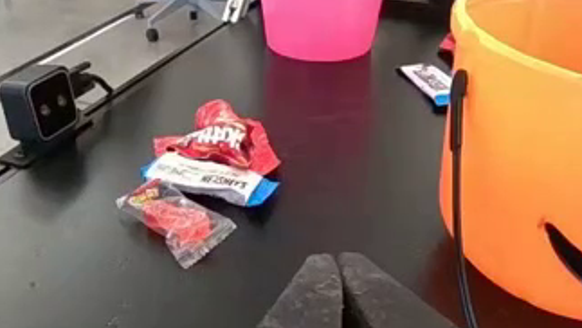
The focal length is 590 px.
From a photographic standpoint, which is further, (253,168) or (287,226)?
(253,168)

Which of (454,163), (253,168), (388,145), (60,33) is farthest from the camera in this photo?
(60,33)

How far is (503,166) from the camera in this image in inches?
10.86

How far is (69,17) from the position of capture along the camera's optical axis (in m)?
3.383

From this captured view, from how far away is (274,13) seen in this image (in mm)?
586

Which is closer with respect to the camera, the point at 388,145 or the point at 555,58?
the point at 555,58

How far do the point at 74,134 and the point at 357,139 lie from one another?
0.708 ft

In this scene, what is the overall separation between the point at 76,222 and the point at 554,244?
26.2cm

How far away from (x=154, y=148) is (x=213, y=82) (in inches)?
5.21

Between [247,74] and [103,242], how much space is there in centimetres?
26.7

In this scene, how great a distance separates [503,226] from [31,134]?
1.028 feet

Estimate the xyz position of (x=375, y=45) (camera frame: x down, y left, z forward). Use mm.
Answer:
(-126, -90, 636)

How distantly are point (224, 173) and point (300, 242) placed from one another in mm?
71

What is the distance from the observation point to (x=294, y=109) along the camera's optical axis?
0.498 meters

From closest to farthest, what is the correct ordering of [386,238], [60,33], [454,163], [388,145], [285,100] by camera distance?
[454,163]
[386,238]
[388,145]
[285,100]
[60,33]

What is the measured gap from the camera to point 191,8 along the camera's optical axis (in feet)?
11.430

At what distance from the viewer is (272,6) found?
1.915 feet

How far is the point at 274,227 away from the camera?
1.157ft

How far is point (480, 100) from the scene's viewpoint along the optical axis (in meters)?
0.276

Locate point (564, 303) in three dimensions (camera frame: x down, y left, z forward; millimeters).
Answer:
(70, -136, 291)

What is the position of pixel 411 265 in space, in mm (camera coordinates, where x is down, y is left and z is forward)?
(57, -67, 328)

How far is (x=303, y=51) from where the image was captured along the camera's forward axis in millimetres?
592

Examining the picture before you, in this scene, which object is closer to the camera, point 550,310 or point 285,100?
point 550,310
